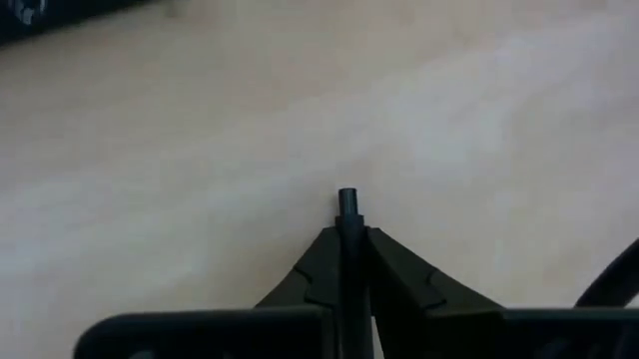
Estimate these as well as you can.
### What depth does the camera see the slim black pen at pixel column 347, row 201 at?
4.2 inches

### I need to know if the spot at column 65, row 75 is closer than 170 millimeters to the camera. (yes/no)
yes

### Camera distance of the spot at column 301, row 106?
4.6 inches

